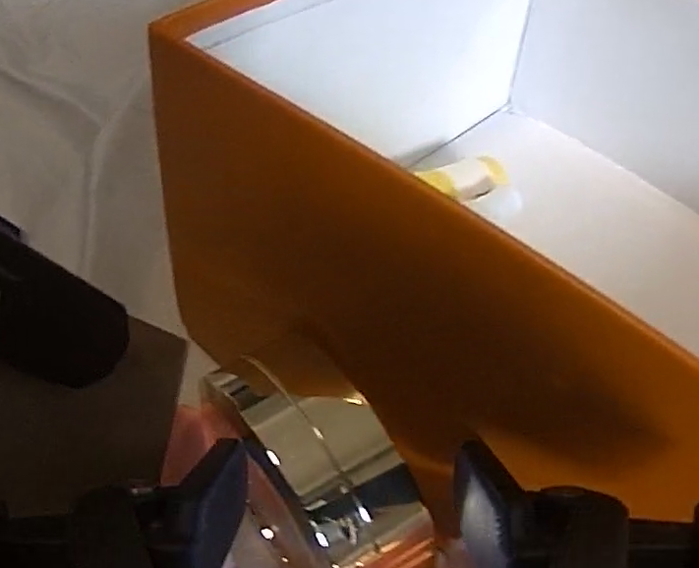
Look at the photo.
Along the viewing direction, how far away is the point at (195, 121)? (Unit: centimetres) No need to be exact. 18 cm
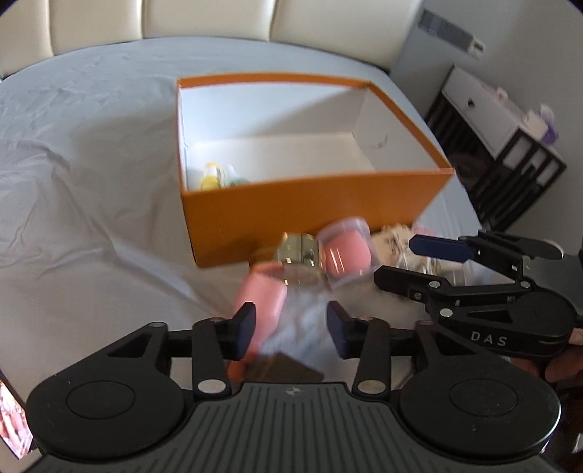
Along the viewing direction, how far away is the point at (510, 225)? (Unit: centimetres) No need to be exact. 93 cm
